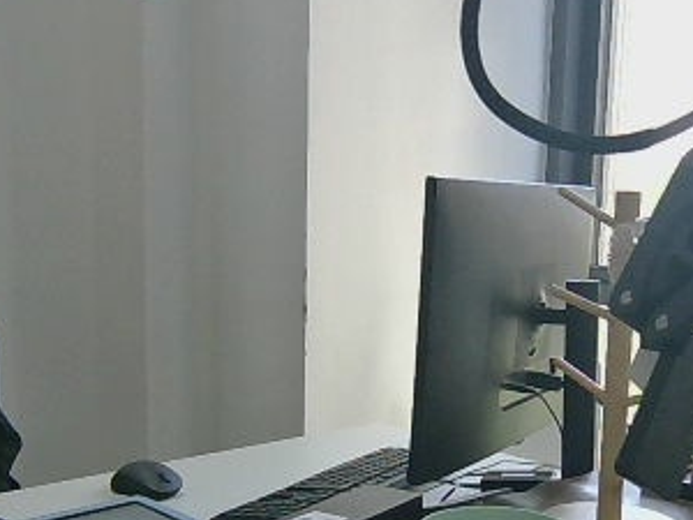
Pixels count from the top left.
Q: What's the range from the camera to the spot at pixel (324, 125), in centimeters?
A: I'd say 263.2 cm.
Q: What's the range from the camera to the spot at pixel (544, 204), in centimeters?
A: I'd say 131.0 cm.
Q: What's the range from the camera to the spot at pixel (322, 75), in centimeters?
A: I'd say 261.7 cm.
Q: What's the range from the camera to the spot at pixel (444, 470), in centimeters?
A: I'd say 114.0 cm.
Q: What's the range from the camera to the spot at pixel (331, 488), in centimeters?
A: I'd say 145.3 cm.
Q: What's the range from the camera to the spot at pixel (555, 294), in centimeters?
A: I'd say 129.7 cm.
